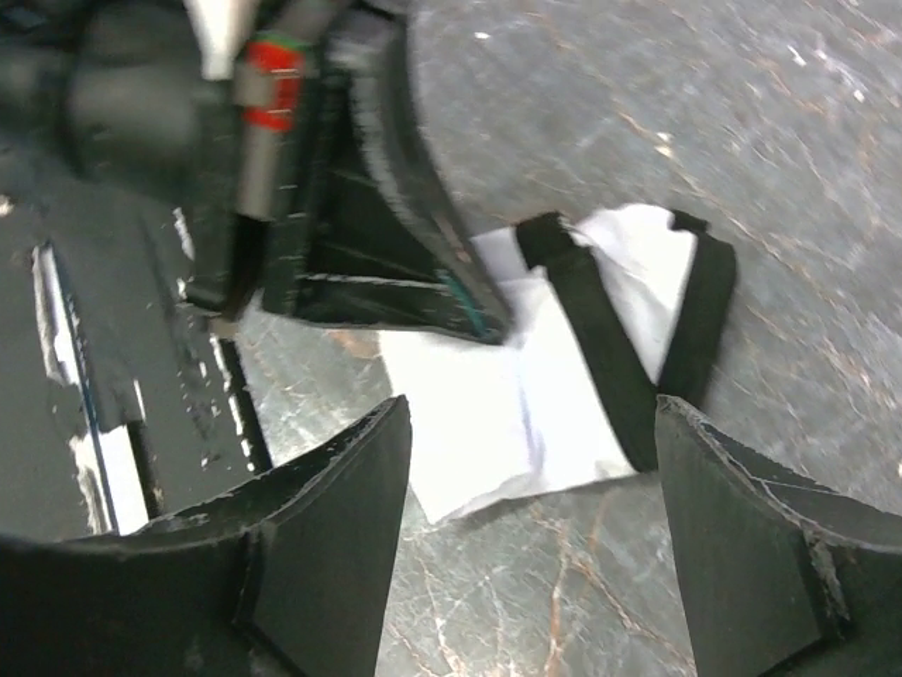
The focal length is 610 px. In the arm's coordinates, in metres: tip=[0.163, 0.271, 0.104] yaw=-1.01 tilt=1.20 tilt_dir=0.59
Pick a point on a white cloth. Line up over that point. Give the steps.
White cloth: at (515, 440)
Going straight down, the gripper lands at: (550, 450)
Error right in the picture ≈ -0.012 m
Error up in the picture ≈ 0.003 m
Picture right, in the arm's axes = (cos(yaw), sin(yaw)) = (cos(-1.01), sin(-1.01)) = (0.532, -0.847)
Picture up, in the arm's axes = (-sin(yaw), cos(yaw)) = (0.847, 0.532)
Move = error right * picture right + error up * picture up = -0.012 * (0.532, -0.847) + 0.003 * (0.847, 0.532) = (-0.004, 0.012) m
Target = tip + move = (0.163, 0.271) + (-0.004, 0.012) = (0.159, 0.283) m
Distance to move = sqrt((-0.004)^2 + 0.012^2) = 0.013 m
Lined up already (within 0.02 m)? 0.013 < 0.02, so yes
